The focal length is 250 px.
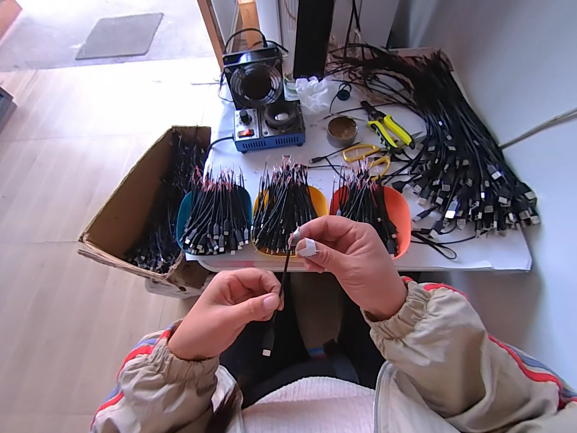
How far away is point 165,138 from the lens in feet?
2.584

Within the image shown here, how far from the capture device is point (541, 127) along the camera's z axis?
0.396m

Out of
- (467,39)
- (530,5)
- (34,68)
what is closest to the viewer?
(530,5)

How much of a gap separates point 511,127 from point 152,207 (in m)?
0.913

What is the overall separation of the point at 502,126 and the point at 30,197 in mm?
1714

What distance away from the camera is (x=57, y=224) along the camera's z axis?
3.484 feet

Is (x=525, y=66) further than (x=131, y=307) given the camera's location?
No

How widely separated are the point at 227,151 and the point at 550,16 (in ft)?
1.952

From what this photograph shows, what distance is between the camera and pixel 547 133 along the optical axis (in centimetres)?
38.9

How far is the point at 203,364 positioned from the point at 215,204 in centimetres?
26.6

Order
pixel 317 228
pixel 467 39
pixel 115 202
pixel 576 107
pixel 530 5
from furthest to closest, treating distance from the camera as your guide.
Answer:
1. pixel 115 202
2. pixel 467 39
3. pixel 530 5
4. pixel 576 107
5. pixel 317 228

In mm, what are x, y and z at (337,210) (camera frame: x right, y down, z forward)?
(87, -11, 447)

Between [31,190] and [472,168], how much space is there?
1680 mm

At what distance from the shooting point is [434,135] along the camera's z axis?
0.508 metres

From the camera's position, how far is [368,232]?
0.254 m

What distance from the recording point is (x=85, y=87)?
1.409 m

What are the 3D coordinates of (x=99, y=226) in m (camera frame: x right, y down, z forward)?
(-0.492, 0.027, 0.648)

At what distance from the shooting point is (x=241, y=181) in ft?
1.592

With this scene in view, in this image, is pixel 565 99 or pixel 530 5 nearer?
pixel 565 99

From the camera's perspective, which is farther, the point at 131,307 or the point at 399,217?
the point at 131,307

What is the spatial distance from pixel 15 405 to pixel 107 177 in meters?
0.898

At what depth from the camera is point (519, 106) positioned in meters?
0.440

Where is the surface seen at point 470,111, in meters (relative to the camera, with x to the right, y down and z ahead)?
(0.383, -0.222, 0.525)
